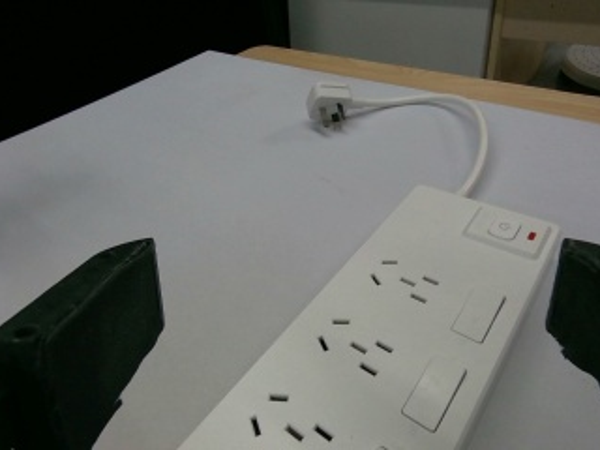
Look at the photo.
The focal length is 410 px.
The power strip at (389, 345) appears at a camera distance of 172 mm.
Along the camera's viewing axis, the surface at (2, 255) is 307 mm out.
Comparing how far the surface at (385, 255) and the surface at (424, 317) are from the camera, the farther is the surface at (385, 255).
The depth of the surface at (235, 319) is 227 mm.
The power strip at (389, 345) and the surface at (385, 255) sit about 54 mm from each other.
